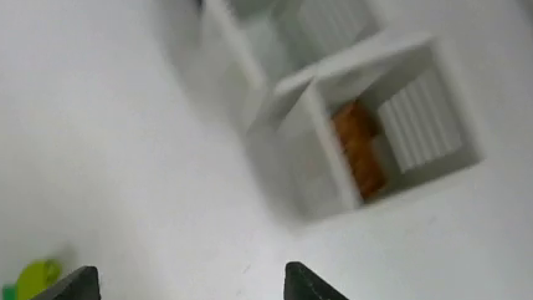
Query: Would the white basket at (400, 79) mostly fit inside a crop of the image's left half?
Result: no
Query: Which side of the frame should the arm head for if it wants to avoid the white basket at (400, 79): left or right?
Result: left
